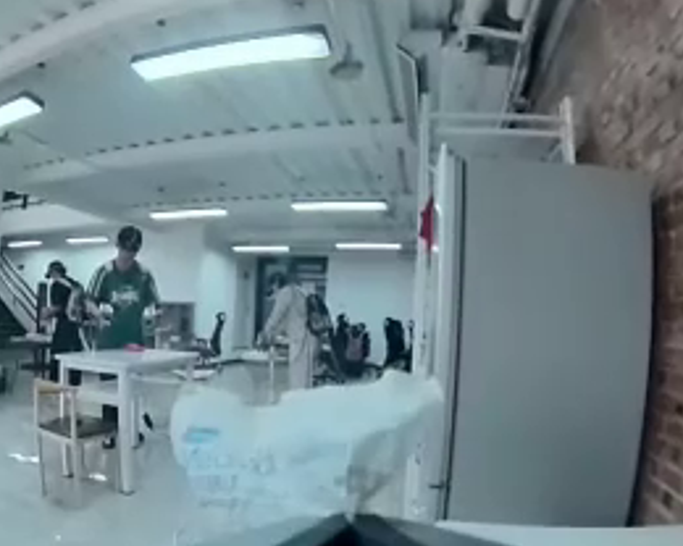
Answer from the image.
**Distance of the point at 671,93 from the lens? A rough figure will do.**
3 ft

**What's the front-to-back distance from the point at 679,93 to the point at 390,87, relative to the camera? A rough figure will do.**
7 ft

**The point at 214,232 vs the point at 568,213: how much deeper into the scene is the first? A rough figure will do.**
11 ft

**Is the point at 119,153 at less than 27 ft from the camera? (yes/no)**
yes

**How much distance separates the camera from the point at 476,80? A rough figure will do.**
7 ft

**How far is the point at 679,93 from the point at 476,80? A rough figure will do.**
5 ft

